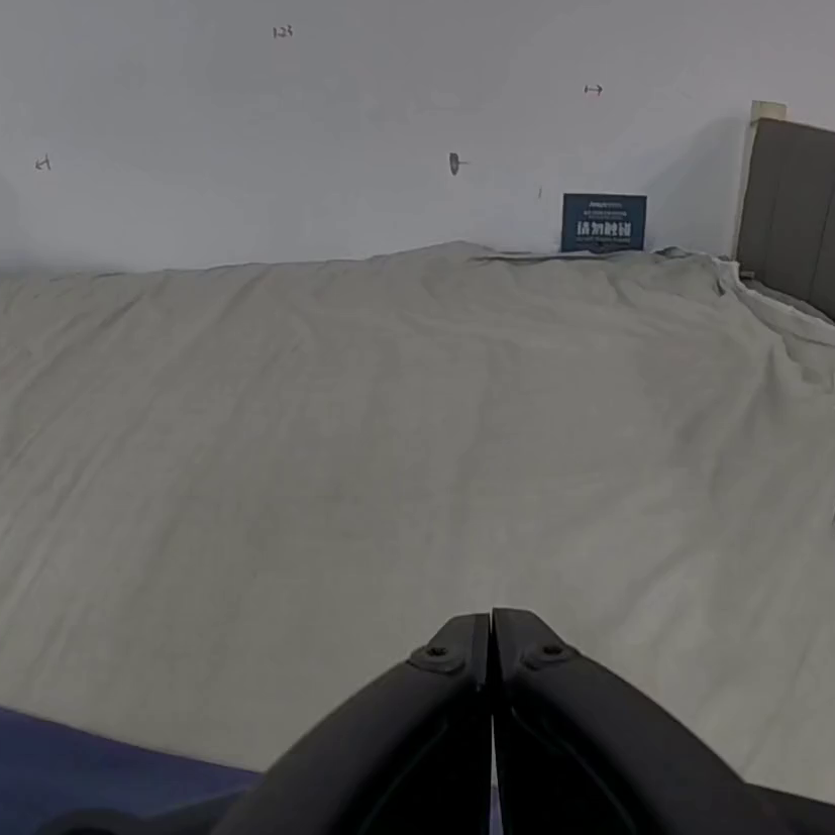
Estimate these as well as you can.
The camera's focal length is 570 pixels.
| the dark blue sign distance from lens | 45.6 inches. |
